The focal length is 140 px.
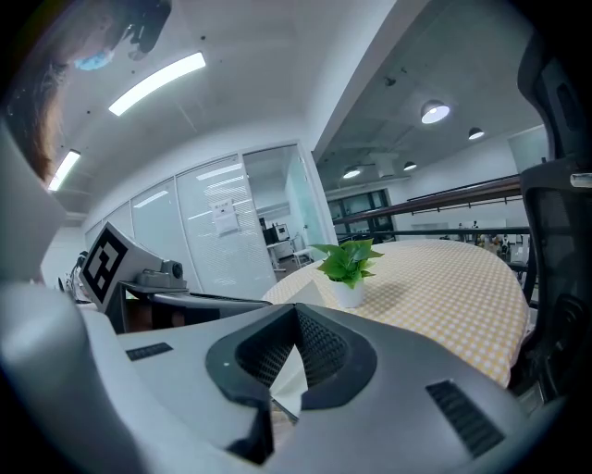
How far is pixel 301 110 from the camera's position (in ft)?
6.241

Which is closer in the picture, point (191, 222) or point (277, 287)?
point (277, 287)

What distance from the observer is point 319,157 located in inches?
87.43

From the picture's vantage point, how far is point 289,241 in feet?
13.708

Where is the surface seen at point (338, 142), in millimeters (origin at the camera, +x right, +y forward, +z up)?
(1204, 3415, 2626)

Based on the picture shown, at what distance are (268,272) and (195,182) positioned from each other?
5.683ft

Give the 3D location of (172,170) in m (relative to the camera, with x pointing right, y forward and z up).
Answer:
(-1.945, 1.671, 1.025)

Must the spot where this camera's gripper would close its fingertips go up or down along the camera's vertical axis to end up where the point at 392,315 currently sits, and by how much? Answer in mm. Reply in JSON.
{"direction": "down", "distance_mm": 143}

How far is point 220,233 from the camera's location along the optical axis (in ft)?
6.011

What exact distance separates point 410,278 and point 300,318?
491 millimetres

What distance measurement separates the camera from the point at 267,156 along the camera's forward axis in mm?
2112

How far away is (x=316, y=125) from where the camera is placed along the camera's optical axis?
1.638 m

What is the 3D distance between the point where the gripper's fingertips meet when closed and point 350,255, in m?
0.303

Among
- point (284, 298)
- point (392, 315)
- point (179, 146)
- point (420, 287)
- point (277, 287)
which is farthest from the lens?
point (179, 146)

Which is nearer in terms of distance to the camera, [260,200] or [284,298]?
[284,298]

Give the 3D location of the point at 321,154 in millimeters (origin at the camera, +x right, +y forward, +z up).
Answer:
(434, 2107, 1349)

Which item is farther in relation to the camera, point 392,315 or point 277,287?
point 277,287

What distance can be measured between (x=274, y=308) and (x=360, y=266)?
1.035ft

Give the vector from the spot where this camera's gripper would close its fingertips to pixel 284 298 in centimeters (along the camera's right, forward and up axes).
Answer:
(-3.8, 44.7, -21.1)

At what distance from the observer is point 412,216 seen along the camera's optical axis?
4.926 meters

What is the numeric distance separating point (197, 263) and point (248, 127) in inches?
87.34

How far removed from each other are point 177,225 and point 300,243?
321.9cm

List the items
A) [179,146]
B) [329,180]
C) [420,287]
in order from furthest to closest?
[329,180], [179,146], [420,287]

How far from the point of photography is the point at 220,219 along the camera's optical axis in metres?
1.825

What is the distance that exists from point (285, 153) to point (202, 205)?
154.6 centimetres

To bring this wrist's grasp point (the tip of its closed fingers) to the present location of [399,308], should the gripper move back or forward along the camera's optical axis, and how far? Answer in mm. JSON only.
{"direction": "forward", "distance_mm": 178}

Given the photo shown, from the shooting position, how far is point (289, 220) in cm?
431.8
